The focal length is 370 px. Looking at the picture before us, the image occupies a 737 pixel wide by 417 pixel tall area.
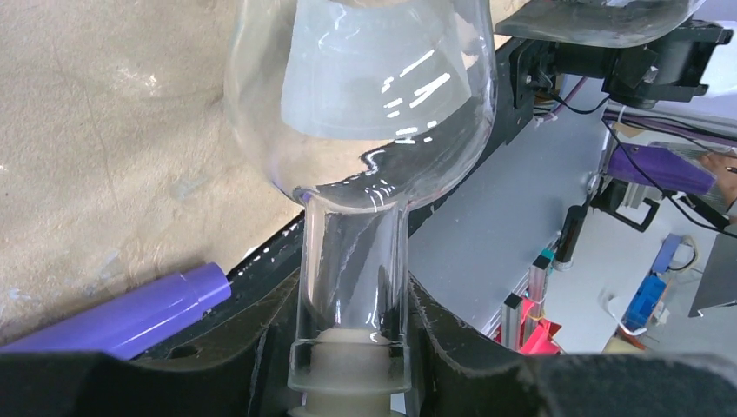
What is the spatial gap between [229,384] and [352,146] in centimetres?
7.6

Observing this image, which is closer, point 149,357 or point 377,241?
point 377,241

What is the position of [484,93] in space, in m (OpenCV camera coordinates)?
(0.035, -0.038, 0.119)

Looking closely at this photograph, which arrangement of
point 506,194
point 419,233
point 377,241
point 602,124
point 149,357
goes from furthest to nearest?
point 602,124, point 506,194, point 419,233, point 149,357, point 377,241

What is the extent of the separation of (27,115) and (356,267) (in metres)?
0.15

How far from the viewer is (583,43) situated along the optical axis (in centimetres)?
24.1

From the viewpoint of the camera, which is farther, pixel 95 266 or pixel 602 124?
pixel 602 124

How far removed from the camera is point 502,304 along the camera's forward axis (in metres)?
0.74

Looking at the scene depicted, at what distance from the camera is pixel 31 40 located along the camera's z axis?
0.471 ft

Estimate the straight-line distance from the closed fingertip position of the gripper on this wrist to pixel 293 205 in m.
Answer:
0.13

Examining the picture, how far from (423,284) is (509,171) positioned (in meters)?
0.20

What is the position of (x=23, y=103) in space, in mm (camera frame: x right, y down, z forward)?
(-141, -43, 149)

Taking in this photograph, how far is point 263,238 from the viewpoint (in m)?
0.26

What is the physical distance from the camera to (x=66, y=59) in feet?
0.50

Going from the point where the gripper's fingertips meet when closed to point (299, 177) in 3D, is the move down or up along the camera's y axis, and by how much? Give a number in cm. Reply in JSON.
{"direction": "up", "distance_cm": 3.5}

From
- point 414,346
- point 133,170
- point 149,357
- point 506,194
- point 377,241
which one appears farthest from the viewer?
point 506,194

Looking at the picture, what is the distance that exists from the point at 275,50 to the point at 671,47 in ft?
1.33

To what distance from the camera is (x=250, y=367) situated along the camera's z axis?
0.223 ft

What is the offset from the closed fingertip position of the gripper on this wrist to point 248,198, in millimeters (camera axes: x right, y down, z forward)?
(-73, -33, 92)

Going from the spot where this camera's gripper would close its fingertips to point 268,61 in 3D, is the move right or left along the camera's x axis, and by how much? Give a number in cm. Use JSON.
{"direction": "left", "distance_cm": 2.1}

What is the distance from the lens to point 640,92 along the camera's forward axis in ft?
1.23

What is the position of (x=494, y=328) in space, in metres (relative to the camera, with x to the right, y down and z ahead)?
(0.251, 0.244, 0.776)

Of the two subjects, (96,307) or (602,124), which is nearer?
(96,307)

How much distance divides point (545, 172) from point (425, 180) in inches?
22.17

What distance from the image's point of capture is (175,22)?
0.17m

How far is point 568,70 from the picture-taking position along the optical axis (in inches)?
17.47

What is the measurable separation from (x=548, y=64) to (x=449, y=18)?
0.40 meters
